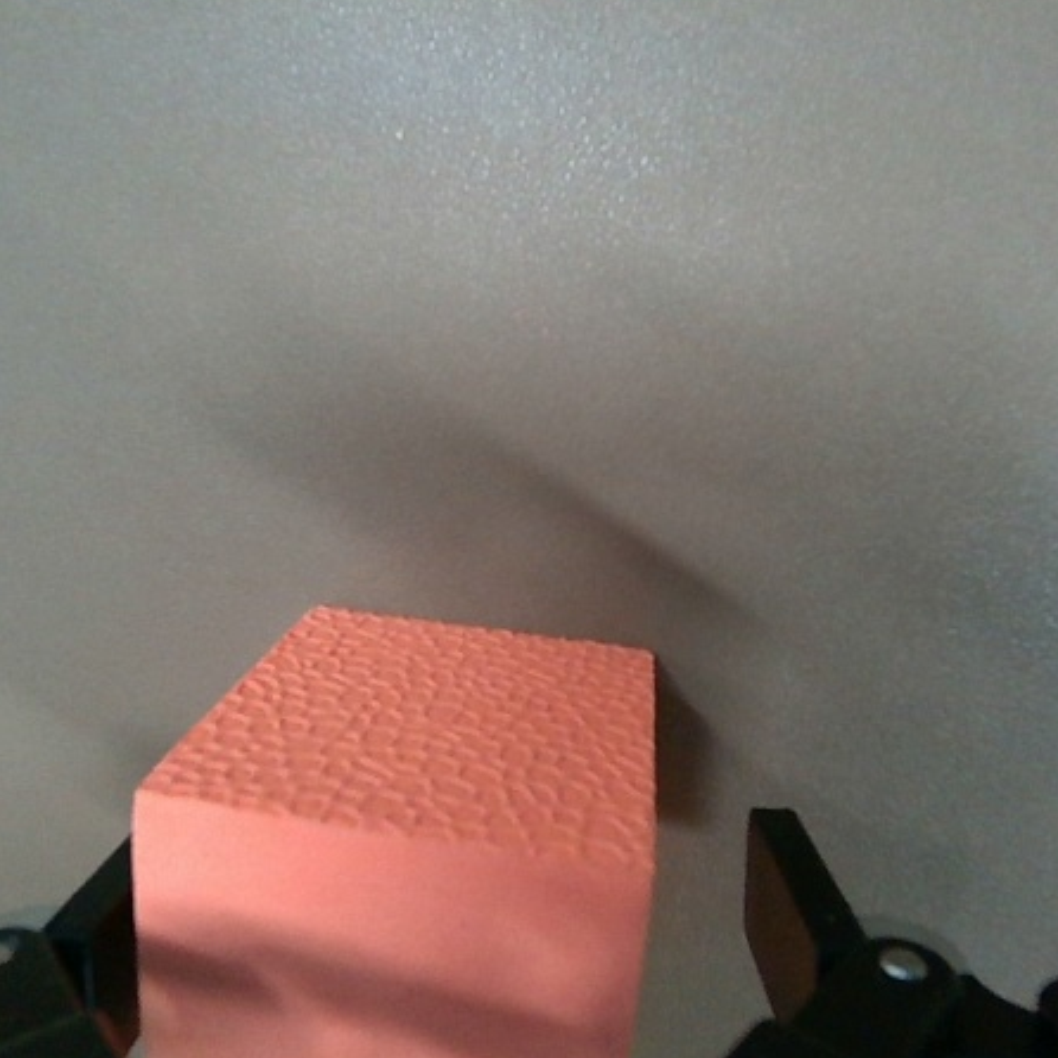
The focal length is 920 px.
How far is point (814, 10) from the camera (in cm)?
13.3
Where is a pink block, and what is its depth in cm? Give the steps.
Pixel: (394, 850)
Endpoints: (136, 836), (653, 836)
Size in pixels = 653 - 136 = 517 px
Actual size ≈ 6.2 cm
Depth = focal length × actual size / size in pixels = 920 × 6.2 / 517 = 11.0 cm
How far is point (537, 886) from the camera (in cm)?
10.5
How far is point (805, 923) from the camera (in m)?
0.117
